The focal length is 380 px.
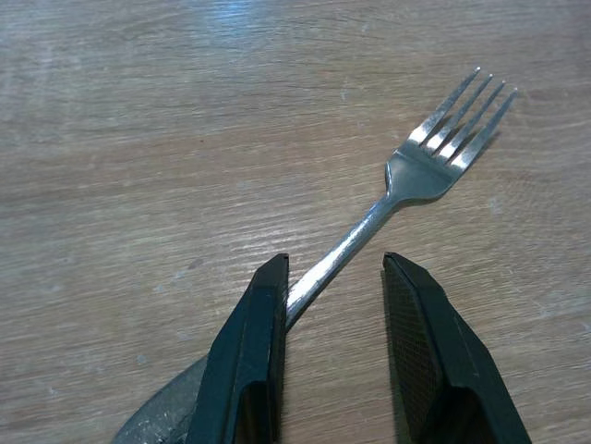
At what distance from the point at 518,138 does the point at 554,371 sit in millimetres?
79

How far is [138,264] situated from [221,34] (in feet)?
0.336

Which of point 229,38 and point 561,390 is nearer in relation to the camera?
point 561,390

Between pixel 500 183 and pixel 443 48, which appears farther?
pixel 443 48

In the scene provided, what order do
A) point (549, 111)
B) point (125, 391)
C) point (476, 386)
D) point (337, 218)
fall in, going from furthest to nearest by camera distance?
1. point (549, 111)
2. point (337, 218)
3. point (125, 391)
4. point (476, 386)

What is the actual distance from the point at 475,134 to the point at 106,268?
13.1 cm

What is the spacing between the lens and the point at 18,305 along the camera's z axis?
0.103m

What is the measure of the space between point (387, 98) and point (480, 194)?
48mm

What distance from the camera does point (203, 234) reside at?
0.375 ft

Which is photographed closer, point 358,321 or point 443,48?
point 358,321

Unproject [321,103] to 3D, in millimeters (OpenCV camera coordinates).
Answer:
(10, -41, 137)

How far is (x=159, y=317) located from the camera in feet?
0.339

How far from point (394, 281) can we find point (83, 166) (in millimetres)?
106

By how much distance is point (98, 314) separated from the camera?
0.340ft

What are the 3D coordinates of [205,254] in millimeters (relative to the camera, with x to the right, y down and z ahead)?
(-27, 12, 112)

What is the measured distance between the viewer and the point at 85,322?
10.3 cm

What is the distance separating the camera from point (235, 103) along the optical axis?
0.137 m

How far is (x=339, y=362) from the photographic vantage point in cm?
10.0

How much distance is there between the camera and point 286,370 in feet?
0.324

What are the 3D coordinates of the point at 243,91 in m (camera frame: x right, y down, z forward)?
(-0.019, -0.047, 0.140)

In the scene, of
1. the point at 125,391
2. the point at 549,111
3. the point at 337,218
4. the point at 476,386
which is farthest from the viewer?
the point at 549,111

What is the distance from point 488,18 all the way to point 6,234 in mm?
201

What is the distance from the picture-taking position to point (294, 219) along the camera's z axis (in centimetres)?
11.7
